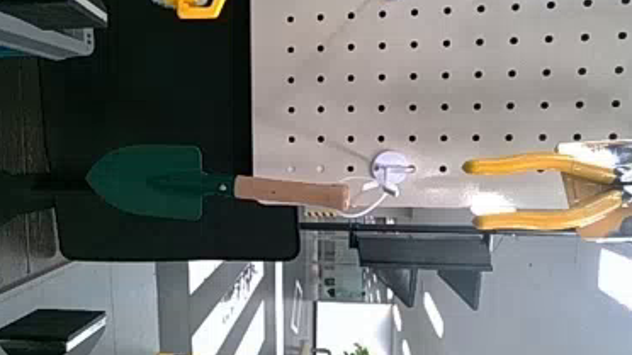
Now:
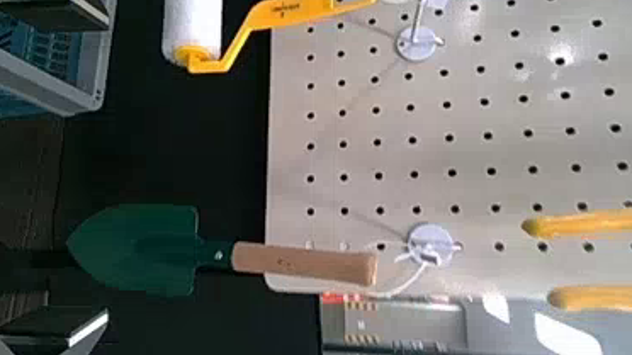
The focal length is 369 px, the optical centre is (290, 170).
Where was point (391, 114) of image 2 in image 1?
[365, 51]
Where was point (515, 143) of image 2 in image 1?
[467, 83]
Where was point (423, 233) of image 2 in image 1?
[385, 158]
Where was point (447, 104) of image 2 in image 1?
[414, 44]
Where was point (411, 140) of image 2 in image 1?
[381, 76]
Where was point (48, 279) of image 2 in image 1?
[52, 198]
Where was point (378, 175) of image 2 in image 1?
[350, 108]
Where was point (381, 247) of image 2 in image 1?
[351, 169]
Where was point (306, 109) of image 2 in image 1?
[287, 43]
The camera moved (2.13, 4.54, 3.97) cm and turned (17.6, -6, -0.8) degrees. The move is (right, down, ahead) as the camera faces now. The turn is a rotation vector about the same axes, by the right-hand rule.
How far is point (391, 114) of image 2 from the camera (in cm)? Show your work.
In image 1: (365, 51)
Lens distortion: small
Without the rotation = (365, 51) rotated by (-17.6, 6, 0.8) degrees = (403, 168)
Shift in y = 168 - 114 = 54 px
Pixels from centre = 168 - 170 = -2 px
Depth = (focal length × move down - pixels from centre × move ahead) / shift = (369 × 4.54 - (-2) × 3.97) / 54 = (1675.26 - (-7.94)) / 54 = 1683.2 / 54 = 31.2 cm
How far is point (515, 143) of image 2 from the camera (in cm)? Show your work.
In image 1: (467, 83)
Lens distortion: small
Without the rotation = (467, 83) rotated by (-17.6, 6, 0.8) degrees = (513, 199)
Shift in y = 199 - 143 = 56 px
Pixels from centre = 199 - 170 = 29 px
Depth = (focal length × move down - pixels from centre × move ahead) / shift = (369 × 4.54 - 29 × 3.97) / 56 = (1675.26 - 115.13) / 56 = 1560.13 / 56 = 27.9 cm
